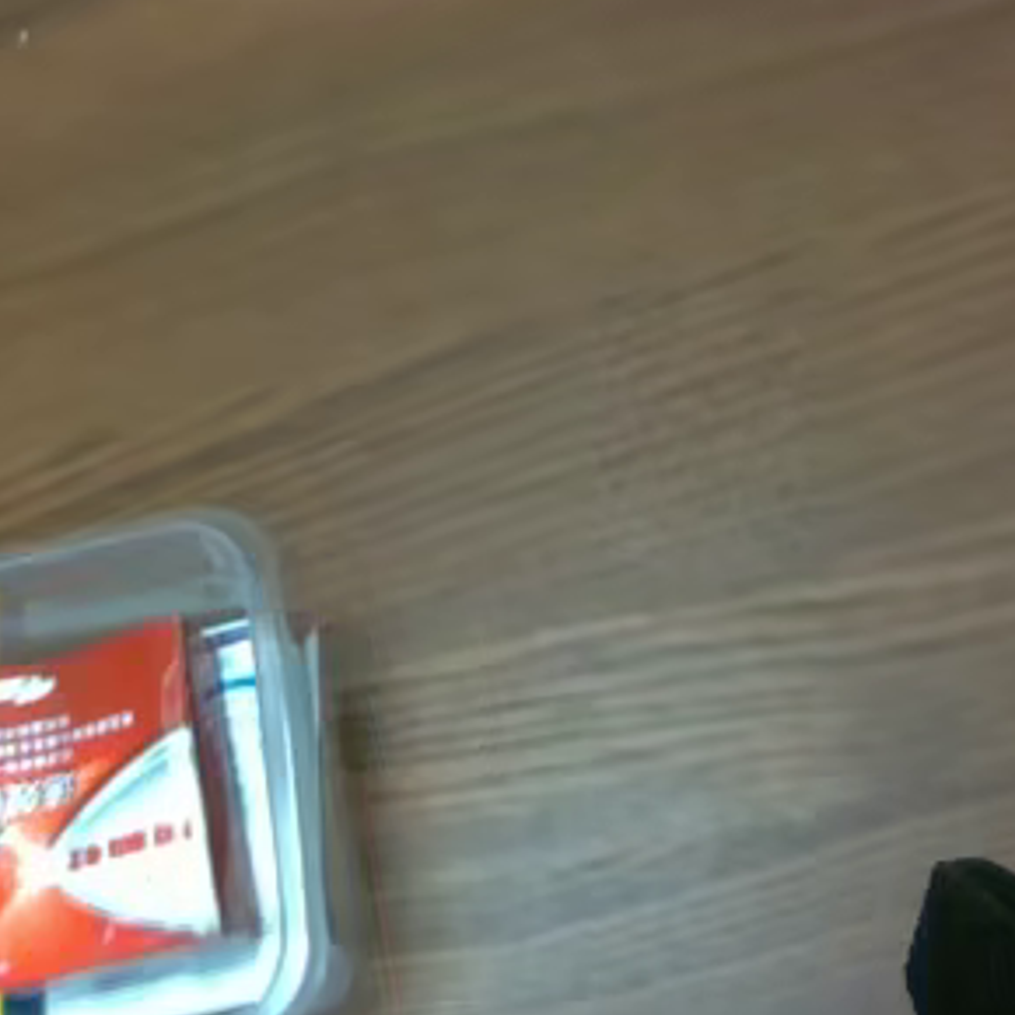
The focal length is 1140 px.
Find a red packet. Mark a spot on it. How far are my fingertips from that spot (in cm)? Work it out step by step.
Where the fingertips would meet: at (354, 923), depth ≈ 9.5 cm
Red packet: at (92, 894), depth ≈ 29.2 cm
Forward = object depth - fingertip depth = 29.2 - 9.5 = 19.7 cm
Right of the fingertips ≈ -6.8 cm
Down from the fingertips ≈ 6.5 cm
Straight-line distance = sqrt(forward^2 + right^2 + down^2) = sqrt(19.7^2 + (-6.8)^2 + 6.5^2) = 21.8 cm
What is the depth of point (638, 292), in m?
0.42
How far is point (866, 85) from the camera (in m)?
0.43
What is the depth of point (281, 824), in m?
0.28
